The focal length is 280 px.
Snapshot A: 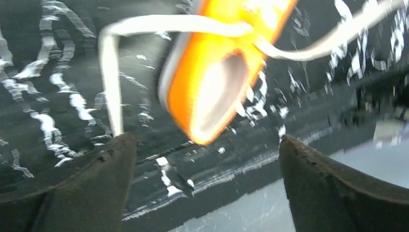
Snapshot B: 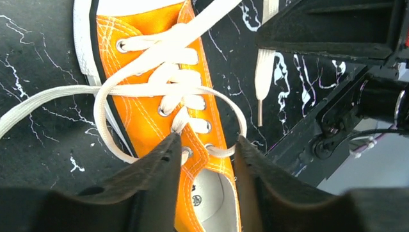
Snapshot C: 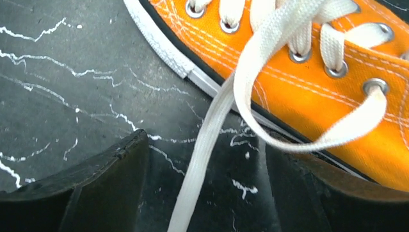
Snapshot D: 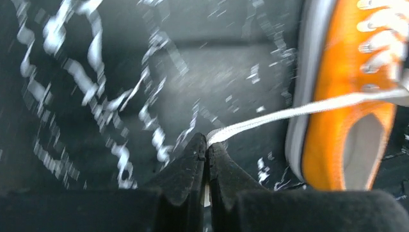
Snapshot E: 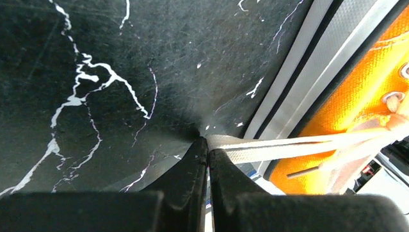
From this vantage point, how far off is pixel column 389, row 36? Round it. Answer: around 10cm
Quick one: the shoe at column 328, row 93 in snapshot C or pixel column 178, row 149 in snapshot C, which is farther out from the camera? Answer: pixel column 178, row 149 in snapshot C
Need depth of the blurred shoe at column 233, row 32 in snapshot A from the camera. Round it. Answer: around 22cm
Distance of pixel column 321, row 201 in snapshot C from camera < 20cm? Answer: yes
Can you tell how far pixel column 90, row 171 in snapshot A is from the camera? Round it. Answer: around 10cm
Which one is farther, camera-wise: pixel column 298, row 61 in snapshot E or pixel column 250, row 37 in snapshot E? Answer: pixel column 298, row 61 in snapshot E
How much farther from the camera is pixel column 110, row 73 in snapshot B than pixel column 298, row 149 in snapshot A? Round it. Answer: 6cm
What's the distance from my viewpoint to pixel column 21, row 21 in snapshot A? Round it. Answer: around 21cm
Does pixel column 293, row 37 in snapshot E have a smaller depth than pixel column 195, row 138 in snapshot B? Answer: yes
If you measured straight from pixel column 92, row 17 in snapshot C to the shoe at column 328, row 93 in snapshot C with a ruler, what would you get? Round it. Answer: around 13cm
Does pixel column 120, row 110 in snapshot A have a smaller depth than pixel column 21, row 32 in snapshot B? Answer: no
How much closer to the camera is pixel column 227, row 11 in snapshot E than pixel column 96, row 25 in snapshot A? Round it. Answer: 15cm
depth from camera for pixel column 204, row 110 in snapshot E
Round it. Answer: around 12cm
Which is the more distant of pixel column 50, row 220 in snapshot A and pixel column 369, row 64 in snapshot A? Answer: pixel column 369, row 64 in snapshot A
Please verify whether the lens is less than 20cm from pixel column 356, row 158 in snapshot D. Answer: no
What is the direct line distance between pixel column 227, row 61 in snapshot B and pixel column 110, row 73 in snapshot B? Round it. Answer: around 12cm
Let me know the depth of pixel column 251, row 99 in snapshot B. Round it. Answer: around 30cm
